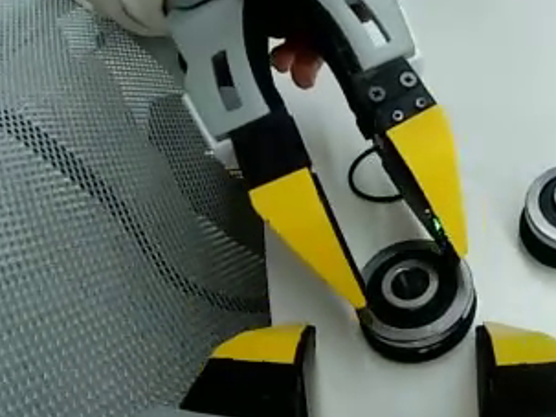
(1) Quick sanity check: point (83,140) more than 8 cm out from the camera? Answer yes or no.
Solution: Yes
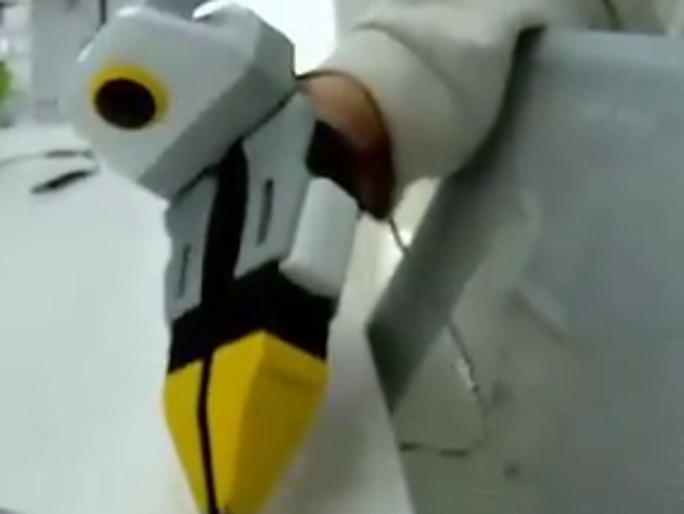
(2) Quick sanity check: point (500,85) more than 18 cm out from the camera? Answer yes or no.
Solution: Yes
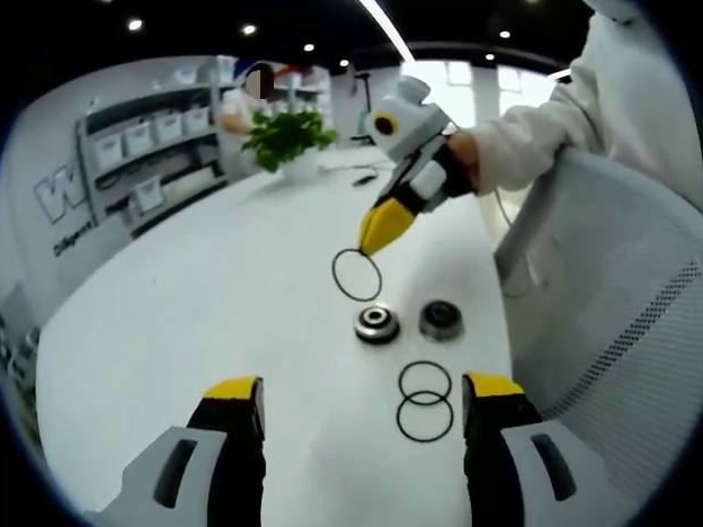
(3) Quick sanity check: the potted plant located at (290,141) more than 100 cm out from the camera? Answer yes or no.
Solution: No
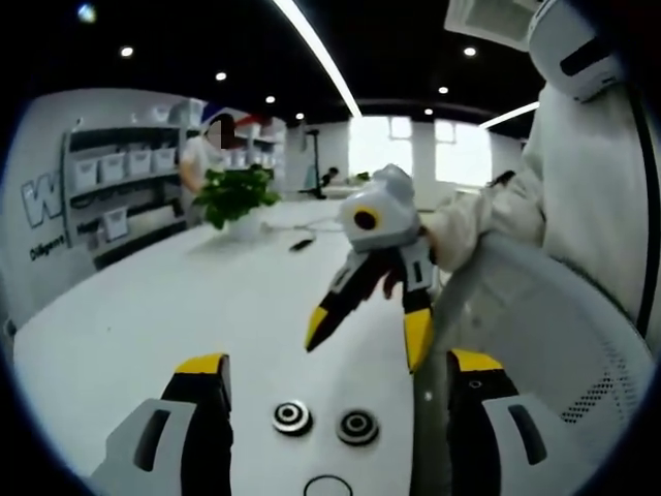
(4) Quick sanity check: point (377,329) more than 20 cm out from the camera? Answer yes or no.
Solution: Yes
